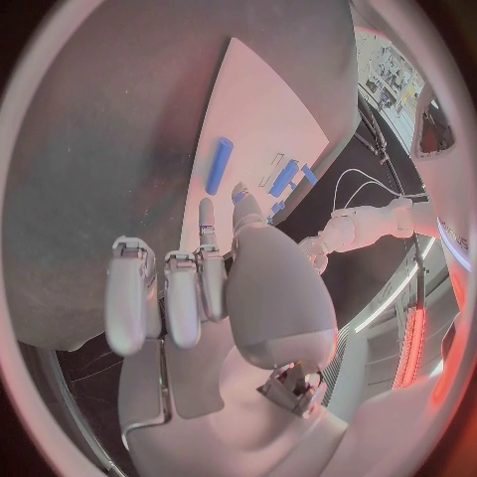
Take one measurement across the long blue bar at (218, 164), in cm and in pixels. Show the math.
Real size ≈ 5.1 cm
Opposite edges: (211, 195), (226, 138)
Apparent size = sqrt((226 - 211)^2 + (195 - 138)^2) = 59 px
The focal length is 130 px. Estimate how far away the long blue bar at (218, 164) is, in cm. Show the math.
Depth = focal length * real size / apparent size = 130 * 5.1 / 59 = 11.2 cm
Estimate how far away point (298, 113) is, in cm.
14.2
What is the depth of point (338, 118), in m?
0.23
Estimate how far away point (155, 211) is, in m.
0.13
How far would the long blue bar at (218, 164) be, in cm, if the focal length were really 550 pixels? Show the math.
Depth = focal length * real size / apparent size = 550 * 5.1 / 59 = 47.5 cm
